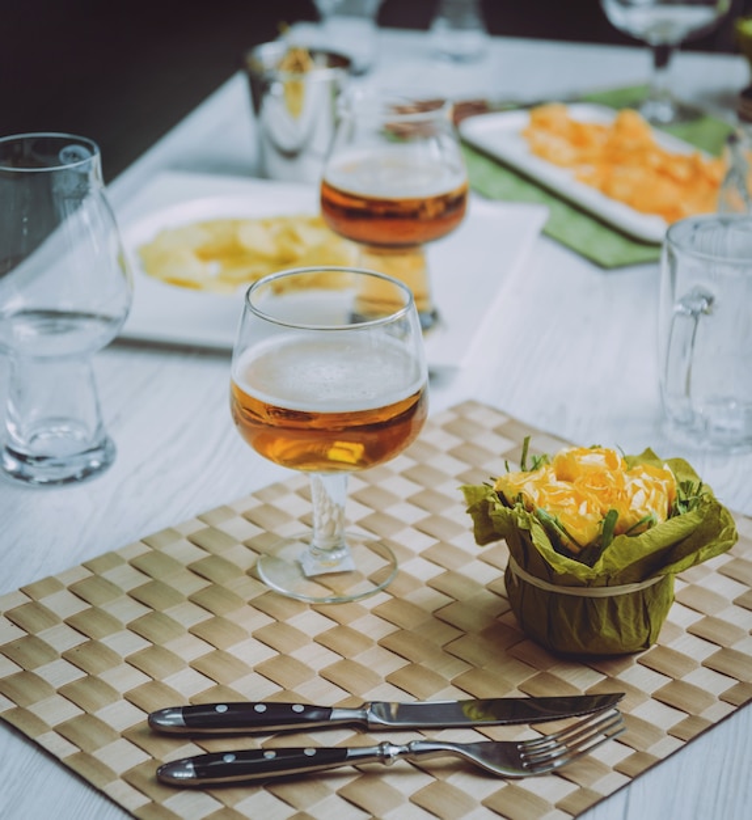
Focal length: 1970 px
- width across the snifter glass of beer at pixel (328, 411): 3.6 inches
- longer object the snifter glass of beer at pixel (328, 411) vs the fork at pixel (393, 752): the fork
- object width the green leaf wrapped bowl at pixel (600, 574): 4.1 inches
